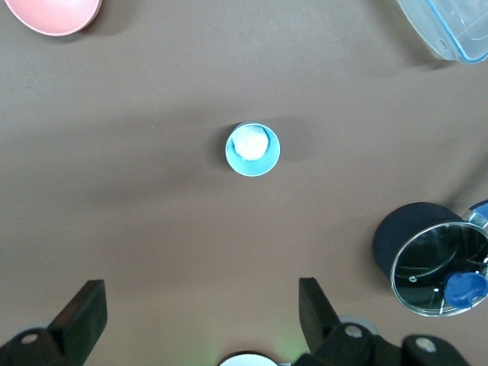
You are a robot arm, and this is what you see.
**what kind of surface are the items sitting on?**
They're on a plain, smooth greyish-brown surface.

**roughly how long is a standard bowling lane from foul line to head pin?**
About 60 feet (18.3 m)

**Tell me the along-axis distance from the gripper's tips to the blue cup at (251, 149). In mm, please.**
381 mm

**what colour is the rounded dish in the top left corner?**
Light pink

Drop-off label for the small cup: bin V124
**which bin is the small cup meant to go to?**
It should go to bin V124.

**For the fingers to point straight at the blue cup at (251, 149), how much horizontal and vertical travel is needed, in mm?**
57 mm to the right / 38 mm up

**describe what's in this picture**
A top-down view past two black gripper fingers shows a small cup holding something white, with a dish, a clear container and a dark mug-like vessel around the edges.

